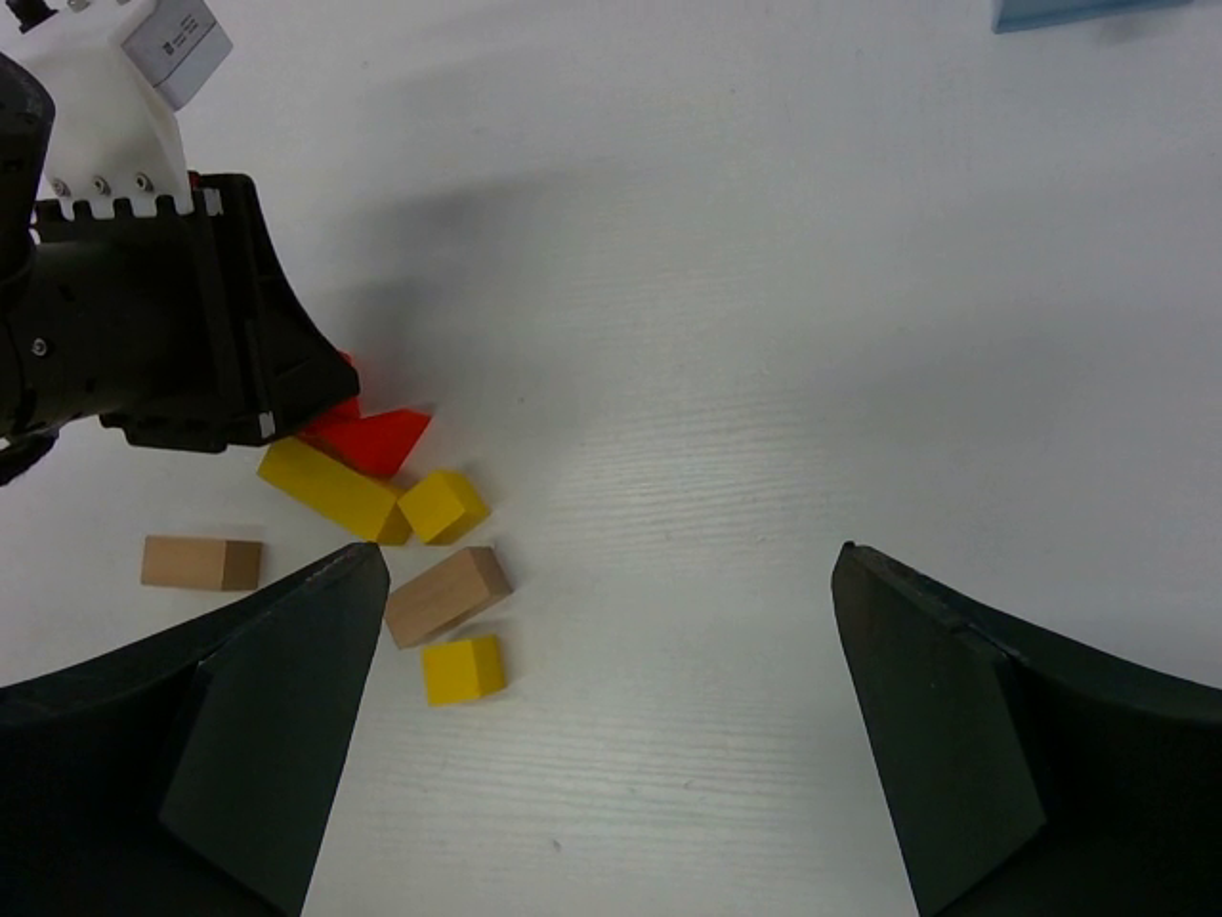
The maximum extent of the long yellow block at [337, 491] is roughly 3.1 inches.
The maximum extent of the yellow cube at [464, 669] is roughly 1.3 inches.
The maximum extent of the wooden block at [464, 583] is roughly 2.1 inches.
